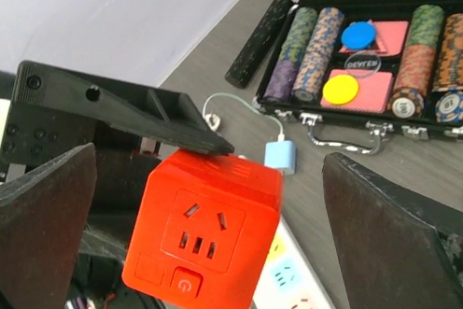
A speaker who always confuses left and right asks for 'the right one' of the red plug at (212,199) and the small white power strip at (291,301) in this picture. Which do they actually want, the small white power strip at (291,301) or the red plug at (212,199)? The red plug.
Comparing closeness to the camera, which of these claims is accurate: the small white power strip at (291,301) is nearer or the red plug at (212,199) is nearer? The red plug is nearer.
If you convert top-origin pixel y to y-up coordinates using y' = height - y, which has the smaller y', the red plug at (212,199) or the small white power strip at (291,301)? The small white power strip.
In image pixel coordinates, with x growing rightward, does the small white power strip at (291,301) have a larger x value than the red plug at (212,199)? Yes.
